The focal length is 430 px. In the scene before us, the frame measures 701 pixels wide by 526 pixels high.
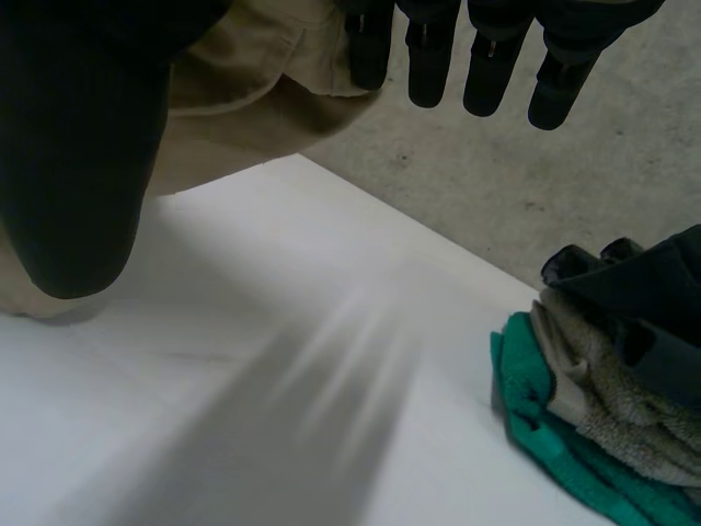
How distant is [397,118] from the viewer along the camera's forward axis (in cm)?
66.4

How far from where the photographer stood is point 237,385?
0.780 ft

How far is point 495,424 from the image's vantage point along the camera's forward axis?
310 millimetres

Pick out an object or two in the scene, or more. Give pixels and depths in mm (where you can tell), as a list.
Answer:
- beige garment (241, 78)
- green towel (548, 438): 278 mm
- grey towel (613, 385): 270 mm

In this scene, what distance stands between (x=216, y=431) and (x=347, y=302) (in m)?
0.175

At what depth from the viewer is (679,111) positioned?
55.1 cm

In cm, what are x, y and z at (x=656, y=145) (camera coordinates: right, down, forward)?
(41.3, -15.2, 56.9)

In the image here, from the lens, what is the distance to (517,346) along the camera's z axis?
0.356 metres

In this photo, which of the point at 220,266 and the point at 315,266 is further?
the point at 315,266

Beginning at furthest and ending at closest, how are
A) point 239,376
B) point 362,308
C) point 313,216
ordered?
point 313,216, point 362,308, point 239,376

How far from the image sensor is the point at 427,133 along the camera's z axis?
0.656 m

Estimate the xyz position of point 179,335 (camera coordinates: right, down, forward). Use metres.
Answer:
(-0.097, 0.044, 0.250)

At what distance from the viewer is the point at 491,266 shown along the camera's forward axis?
0.673m

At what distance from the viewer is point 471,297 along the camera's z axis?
20.04 inches

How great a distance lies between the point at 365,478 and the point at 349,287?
0.189 meters

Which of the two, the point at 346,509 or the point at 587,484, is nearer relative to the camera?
the point at 346,509

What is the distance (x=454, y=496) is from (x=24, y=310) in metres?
0.243

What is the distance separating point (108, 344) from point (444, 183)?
0.550m
